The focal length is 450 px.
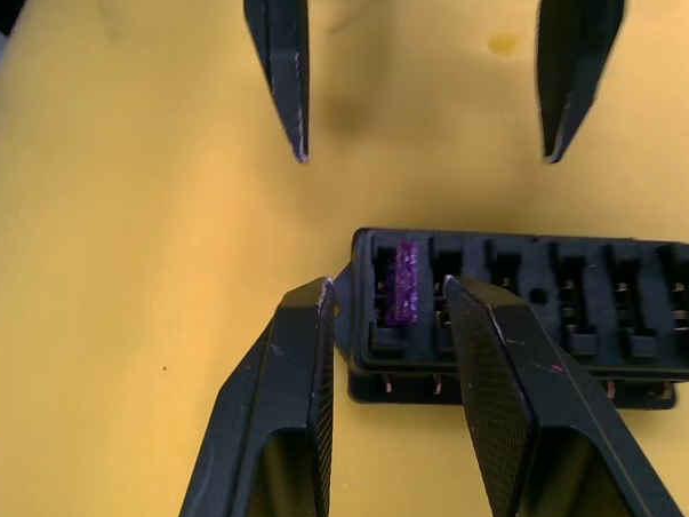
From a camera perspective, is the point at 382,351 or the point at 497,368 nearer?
the point at 497,368

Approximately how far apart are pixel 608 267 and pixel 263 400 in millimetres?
97

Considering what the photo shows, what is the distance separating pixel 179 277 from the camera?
137 mm

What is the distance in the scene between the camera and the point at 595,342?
0.347 ft

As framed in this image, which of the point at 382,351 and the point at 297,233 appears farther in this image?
the point at 297,233

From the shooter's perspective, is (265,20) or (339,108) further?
(339,108)

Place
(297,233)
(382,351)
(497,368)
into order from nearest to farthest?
(497,368) < (382,351) < (297,233)

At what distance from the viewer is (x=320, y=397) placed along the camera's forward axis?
0.065 meters

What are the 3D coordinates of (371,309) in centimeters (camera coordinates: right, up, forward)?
(0.7, -1.3, 11.5)

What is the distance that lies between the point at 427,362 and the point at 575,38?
9.5 centimetres

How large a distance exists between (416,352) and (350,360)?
1.8 centimetres

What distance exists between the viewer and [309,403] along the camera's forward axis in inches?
2.40

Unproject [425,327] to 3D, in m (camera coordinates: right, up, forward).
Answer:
(0.020, -0.017, 0.112)

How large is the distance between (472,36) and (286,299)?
0.151 m

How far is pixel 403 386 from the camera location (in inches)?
4.73

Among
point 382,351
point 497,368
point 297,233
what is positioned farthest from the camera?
point 297,233

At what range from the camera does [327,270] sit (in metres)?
0.140

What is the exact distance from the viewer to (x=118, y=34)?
0.565 feet

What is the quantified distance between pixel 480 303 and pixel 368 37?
0.448 ft

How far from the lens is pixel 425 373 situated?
11.3 centimetres

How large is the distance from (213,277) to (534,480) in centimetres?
10.3

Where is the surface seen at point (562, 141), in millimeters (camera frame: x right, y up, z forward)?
(62, 33, 126)

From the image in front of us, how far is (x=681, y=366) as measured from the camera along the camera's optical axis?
107mm
